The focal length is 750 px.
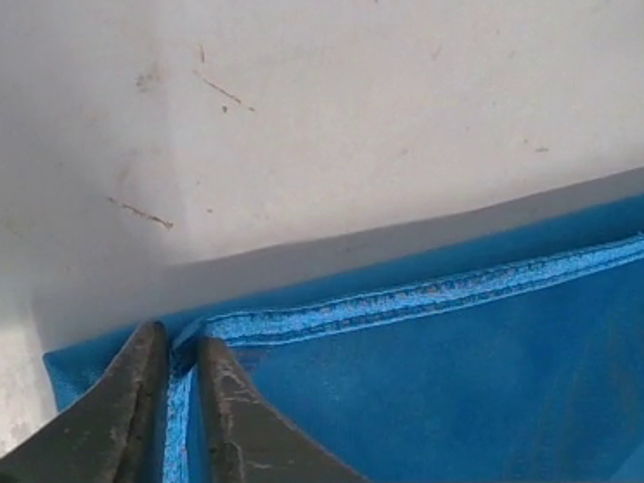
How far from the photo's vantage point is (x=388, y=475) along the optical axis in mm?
203

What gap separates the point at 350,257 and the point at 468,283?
31mm

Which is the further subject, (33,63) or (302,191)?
(302,191)

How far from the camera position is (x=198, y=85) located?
14.2cm

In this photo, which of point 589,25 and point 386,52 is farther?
point 589,25

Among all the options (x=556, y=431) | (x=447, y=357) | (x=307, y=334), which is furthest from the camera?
(x=556, y=431)

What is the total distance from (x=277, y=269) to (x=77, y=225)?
0.048 meters

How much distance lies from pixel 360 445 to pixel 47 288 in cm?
9.4

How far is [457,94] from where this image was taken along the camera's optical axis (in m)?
0.177

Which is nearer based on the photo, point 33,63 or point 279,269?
point 33,63

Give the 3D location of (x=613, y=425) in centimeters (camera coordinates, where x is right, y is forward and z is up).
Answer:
(8.5, 23.8, -5.5)

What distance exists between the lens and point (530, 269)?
19.7cm

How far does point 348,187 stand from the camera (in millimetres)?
170

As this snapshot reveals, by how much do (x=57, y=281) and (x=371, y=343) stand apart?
3.08 inches

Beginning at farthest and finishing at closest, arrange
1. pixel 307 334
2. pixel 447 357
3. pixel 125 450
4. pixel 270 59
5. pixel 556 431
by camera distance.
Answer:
pixel 556 431 > pixel 447 357 > pixel 307 334 > pixel 270 59 > pixel 125 450

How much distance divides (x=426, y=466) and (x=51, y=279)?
0.392 feet

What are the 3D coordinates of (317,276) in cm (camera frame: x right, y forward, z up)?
(-0.2, 17.3, -0.8)

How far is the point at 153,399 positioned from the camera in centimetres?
10.5

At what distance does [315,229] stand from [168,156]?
0.132 feet

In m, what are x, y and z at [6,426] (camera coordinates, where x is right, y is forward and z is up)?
(-0.065, 0.144, -0.038)

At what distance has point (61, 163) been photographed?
0.435ft

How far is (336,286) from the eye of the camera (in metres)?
0.175

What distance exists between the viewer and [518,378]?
21.3 centimetres
